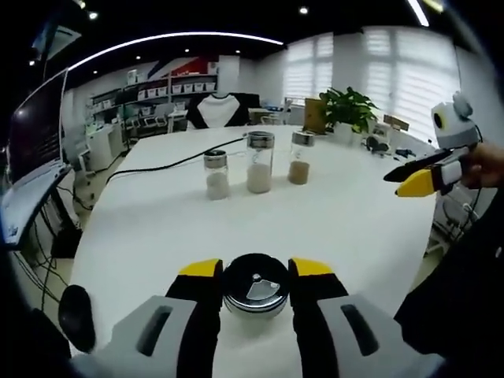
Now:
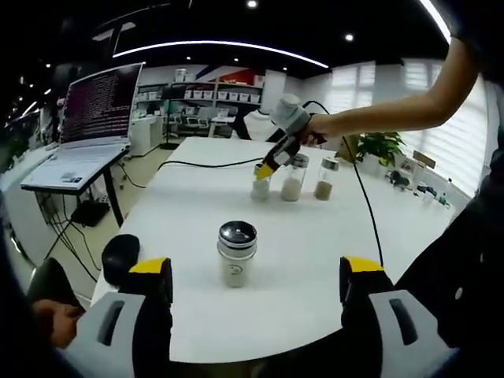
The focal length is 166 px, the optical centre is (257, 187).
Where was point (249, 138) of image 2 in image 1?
[206, 126]
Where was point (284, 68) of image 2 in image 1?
[237, 51]
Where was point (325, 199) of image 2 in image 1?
[303, 182]
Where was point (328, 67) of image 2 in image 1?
[283, 43]
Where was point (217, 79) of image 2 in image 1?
[170, 73]
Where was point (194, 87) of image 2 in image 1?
[148, 86]
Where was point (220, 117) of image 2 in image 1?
[177, 111]
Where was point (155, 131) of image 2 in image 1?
[114, 139]
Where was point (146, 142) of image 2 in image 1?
[107, 154]
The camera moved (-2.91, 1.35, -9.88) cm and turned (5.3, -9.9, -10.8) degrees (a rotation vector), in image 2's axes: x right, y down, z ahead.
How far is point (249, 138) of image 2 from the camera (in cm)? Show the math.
Match in image 1: (206, 126)
Lens distortion: too large to triangulate
Depth by eye ≈ 129.8 cm
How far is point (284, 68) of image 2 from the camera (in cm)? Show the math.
Match in image 1: (237, 51)
Lens distortion: too large to triangulate
Depth by eye ≈ 423.2 cm
